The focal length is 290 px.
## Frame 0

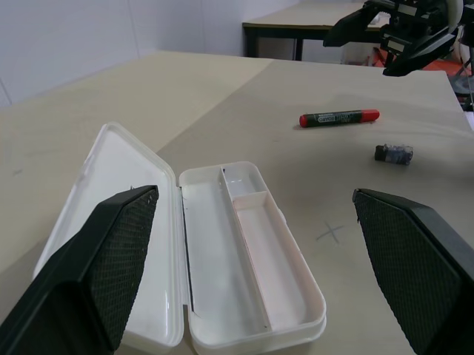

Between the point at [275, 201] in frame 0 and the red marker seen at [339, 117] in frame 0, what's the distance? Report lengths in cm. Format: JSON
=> {"estimate_cm": 21.9}
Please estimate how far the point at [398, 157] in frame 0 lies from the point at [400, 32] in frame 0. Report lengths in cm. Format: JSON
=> {"estimate_cm": 14.6}
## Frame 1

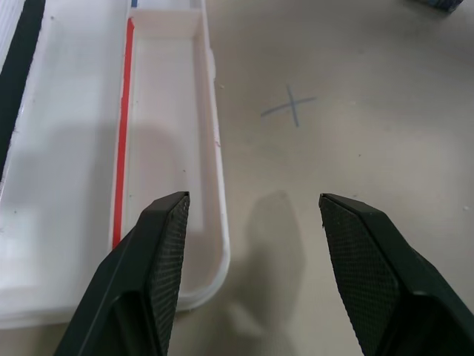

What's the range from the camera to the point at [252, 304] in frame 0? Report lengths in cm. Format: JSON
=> {"estimate_cm": 22.0}
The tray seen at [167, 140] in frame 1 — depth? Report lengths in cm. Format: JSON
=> {"estimate_cm": 15.0}
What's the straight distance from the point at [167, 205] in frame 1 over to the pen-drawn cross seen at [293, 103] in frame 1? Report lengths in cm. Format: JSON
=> {"estimate_cm": 11.6}
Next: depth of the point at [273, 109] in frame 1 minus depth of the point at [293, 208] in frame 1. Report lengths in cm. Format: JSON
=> {"estimate_cm": 2.6}
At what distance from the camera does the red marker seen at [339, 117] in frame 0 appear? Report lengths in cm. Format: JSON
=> {"estimate_cm": 45.4}
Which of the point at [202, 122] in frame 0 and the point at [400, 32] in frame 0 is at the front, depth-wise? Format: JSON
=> {"estimate": "point at [400, 32] in frame 0"}
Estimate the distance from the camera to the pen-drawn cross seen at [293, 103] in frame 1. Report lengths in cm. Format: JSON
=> {"estimate_cm": 17.2}
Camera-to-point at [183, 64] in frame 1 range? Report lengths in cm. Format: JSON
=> {"estimate_cm": 17.1}
